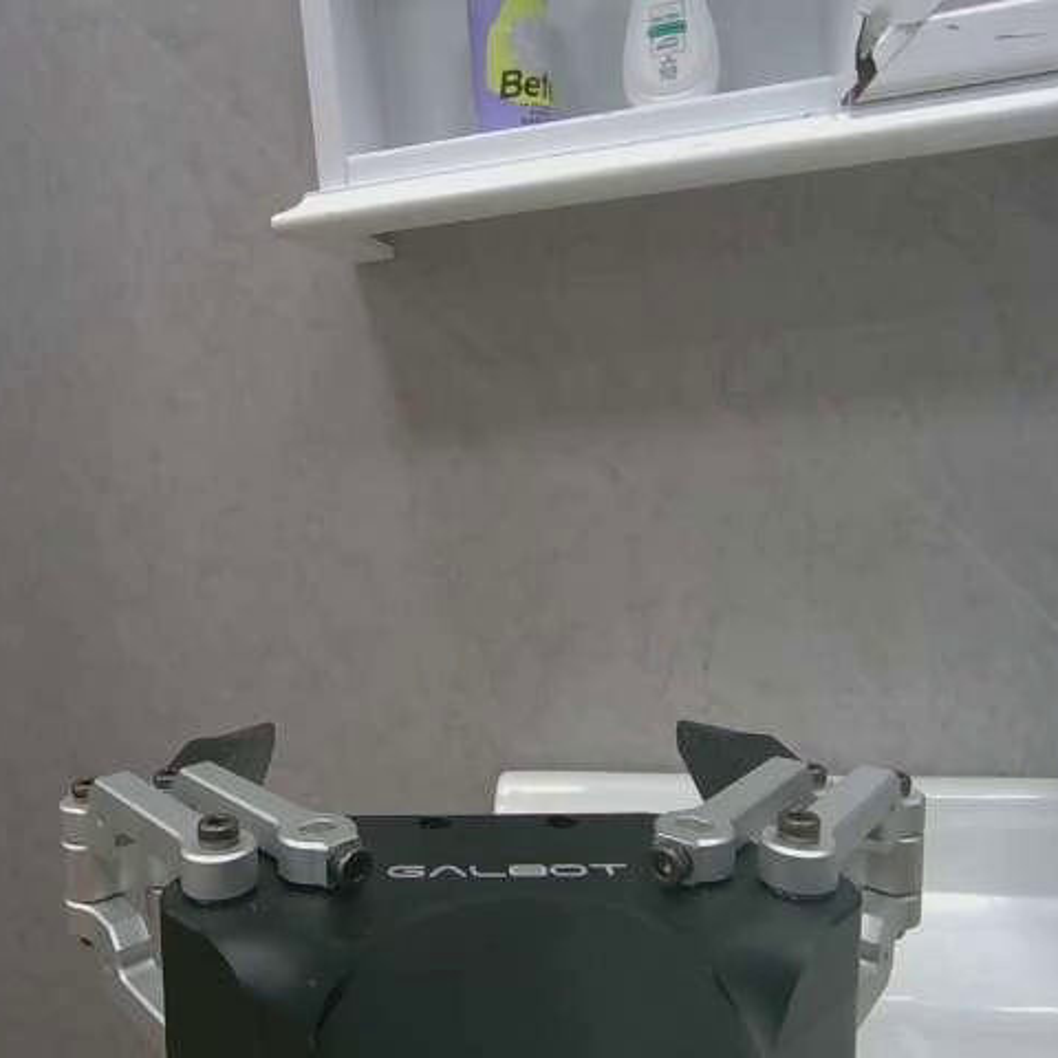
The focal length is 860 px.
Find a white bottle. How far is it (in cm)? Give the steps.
Pixel: (673, 38)
Edge pixels: (624, 52), (719, 52)
Apparent span = 719 - 624 = 95 px
Real span ~ 4.8 cm
Distance = focal length * real span / apparent span = 860 * 4.8 / 95 = 43.5 cm
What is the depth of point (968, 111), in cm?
38.6
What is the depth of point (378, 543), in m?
0.620
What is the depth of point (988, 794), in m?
0.525
